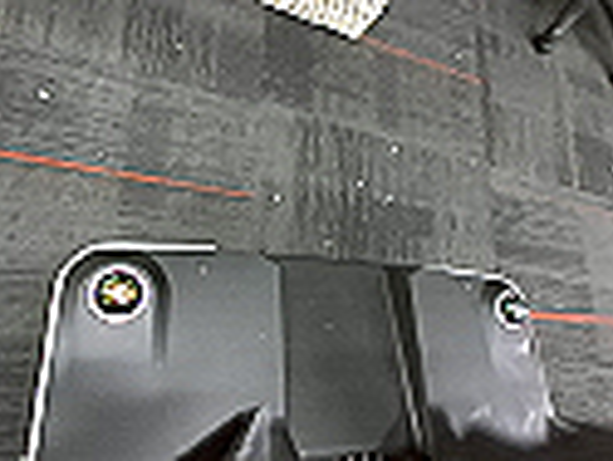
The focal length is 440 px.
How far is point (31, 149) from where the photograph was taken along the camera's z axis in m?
0.69

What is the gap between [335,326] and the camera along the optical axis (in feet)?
1.86

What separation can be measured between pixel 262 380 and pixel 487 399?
324 millimetres

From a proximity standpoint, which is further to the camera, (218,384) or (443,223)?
(443,223)

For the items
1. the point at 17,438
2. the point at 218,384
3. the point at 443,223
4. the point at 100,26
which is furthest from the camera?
the point at 443,223

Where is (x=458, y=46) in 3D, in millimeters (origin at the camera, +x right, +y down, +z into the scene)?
(416, -503, 1197)

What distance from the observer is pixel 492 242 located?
107.5 centimetres

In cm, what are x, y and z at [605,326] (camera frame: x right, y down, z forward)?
(83.6, 26.7, 118.4)

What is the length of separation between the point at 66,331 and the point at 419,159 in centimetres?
83.4

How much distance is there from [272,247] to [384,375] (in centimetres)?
34.1

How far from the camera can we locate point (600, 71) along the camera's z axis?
59.02 inches

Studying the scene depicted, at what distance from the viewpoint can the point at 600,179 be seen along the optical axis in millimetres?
1344

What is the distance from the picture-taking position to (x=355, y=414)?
0.53 meters

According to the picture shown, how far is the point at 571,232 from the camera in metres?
1.22

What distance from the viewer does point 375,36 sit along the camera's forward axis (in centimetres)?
107.1

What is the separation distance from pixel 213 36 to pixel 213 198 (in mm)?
332

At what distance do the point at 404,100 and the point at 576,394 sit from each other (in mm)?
857

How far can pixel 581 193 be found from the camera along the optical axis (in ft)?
4.21

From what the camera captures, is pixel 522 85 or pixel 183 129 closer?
pixel 183 129

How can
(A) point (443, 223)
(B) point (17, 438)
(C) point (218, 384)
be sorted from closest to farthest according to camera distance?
(C) point (218, 384), (B) point (17, 438), (A) point (443, 223)

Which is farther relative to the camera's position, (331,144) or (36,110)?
(331,144)

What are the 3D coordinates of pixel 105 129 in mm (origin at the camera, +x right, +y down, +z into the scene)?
(-332, -166, 743)

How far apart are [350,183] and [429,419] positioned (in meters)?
0.52
